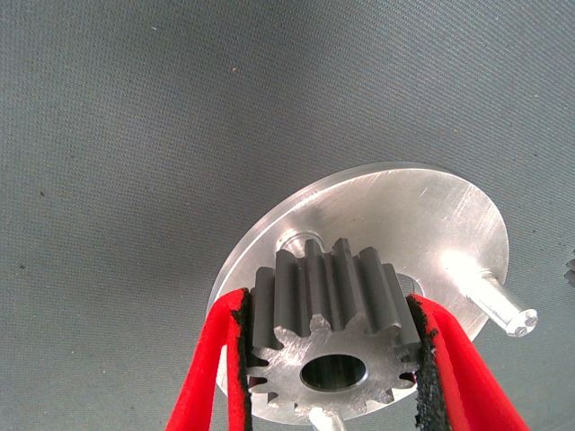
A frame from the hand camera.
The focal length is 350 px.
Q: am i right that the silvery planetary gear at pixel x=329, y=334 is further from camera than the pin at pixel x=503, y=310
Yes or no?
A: No.
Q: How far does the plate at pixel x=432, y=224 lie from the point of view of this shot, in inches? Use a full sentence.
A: Relative to the camera, the plate at pixel x=432, y=224 sits at a depth of 5.0 in.
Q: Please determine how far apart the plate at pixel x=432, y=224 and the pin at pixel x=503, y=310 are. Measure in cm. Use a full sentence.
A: The segment joining the plate at pixel x=432, y=224 and the pin at pixel x=503, y=310 has a length of 4.4 cm.
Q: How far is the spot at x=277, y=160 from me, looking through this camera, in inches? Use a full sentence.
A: Along the camera's viewing axis, the spot at x=277, y=160 is 4.3 in out.
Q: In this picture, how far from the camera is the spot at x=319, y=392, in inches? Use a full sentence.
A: The distance from the camera to the spot at x=319, y=392 is 3.5 in.
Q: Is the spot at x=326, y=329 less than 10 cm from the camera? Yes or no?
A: Yes.
